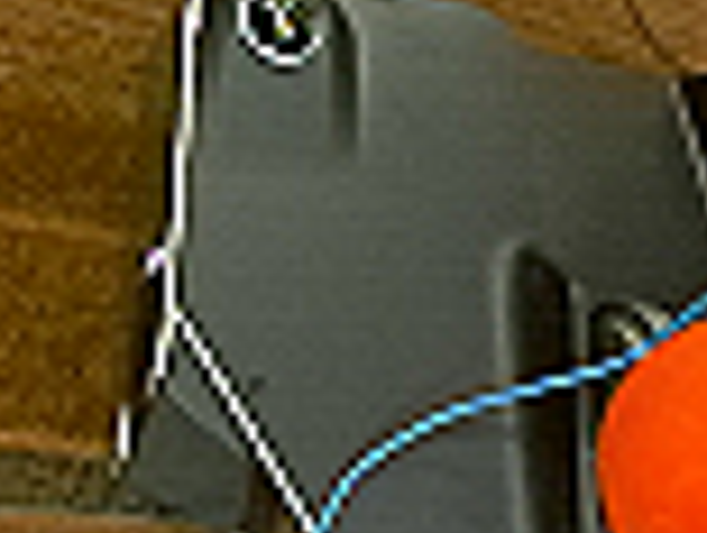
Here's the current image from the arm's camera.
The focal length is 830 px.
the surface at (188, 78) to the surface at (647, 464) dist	422 millimetres
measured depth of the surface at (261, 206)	491 millimetres
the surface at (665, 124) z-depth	679 millimetres
